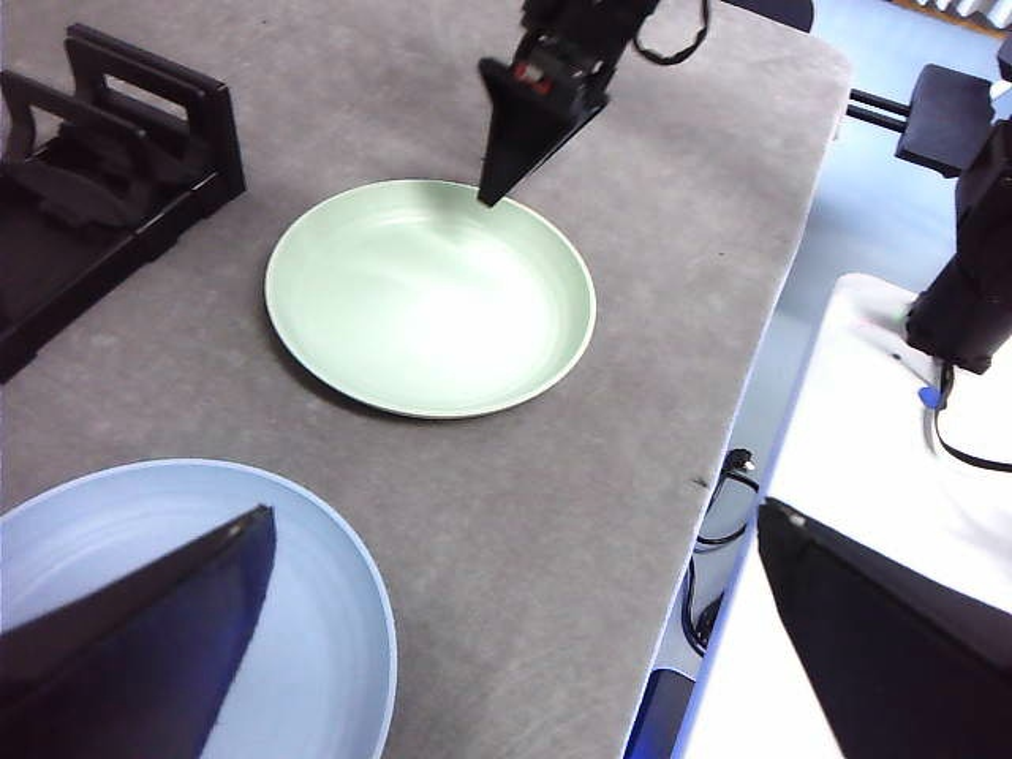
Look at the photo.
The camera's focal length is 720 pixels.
Judging by the image, how wide do you think the pale green plate at pixel (427,301) is (cm)? Roughly is fine.
Approximately 20 centimetres.

Compute the norm of the vector from the white stand at pixel (886,475) to the pale green plate at pixel (427,301). (Unit: cm) Roughly is fine.
Approximately 30 centimetres.

Who's farther from the camera here, the long black plate rack at pixel (95,151) or the blue plate at pixel (324,633)?
The long black plate rack.

